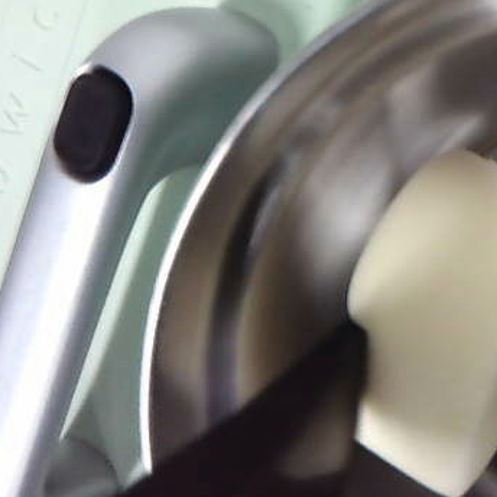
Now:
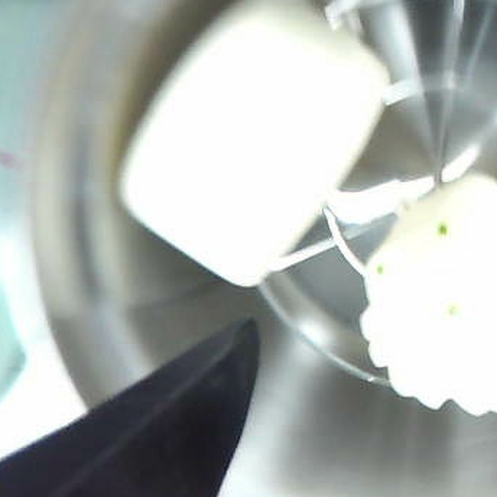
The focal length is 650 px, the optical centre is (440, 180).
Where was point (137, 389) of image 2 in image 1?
on the gripper
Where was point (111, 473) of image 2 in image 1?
on the gripper
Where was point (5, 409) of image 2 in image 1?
out of view
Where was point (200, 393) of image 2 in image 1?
on the gripper
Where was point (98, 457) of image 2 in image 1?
on the gripper
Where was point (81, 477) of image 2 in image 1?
on the gripper
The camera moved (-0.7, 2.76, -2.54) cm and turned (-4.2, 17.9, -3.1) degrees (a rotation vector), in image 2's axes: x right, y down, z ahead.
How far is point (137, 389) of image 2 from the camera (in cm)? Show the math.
In image 1: it moves with the camera, so can't triangulate
Depth by eye ~ 9.3 cm
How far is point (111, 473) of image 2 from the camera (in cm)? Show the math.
In image 1: it moves with the camera, so can't triangulate
Depth by eye ~ 7.7 cm
